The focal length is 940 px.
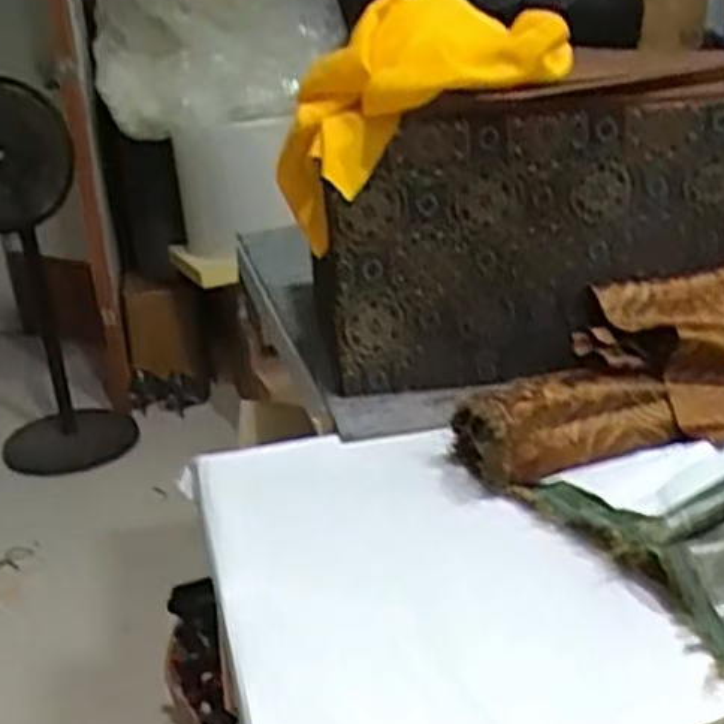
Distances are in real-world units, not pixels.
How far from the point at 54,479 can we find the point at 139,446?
0.723ft

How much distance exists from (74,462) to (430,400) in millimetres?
1721

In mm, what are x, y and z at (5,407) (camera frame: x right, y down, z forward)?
(-954, 122, 2485)

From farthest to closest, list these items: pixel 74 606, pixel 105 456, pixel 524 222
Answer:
pixel 105 456 > pixel 74 606 > pixel 524 222

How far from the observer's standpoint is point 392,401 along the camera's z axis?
32.34 inches

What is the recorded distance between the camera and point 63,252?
9.187 ft

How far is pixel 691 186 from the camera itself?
0.81m

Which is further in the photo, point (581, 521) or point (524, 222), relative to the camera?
point (524, 222)

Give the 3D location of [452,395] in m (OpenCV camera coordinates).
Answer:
(0.079, 0.029, 0.820)

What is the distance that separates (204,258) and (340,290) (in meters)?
1.36

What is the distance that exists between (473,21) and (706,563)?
49.6 cm

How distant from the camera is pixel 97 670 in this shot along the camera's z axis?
1.69 m

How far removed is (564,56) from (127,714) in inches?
49.72

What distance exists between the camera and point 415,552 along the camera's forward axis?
0.66m

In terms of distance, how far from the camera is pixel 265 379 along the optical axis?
227.9cm

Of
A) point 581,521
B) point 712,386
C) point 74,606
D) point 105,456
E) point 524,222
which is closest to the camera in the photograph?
point 581,521

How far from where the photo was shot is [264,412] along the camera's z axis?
4.372 ft

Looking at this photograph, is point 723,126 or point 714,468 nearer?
point 714,468

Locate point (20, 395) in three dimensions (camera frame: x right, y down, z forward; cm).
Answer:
(-91.0, 9.0, 247.8)

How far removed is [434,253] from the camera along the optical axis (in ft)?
2.64

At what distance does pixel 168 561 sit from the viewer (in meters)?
1.84

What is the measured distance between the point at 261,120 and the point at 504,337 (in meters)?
1.35
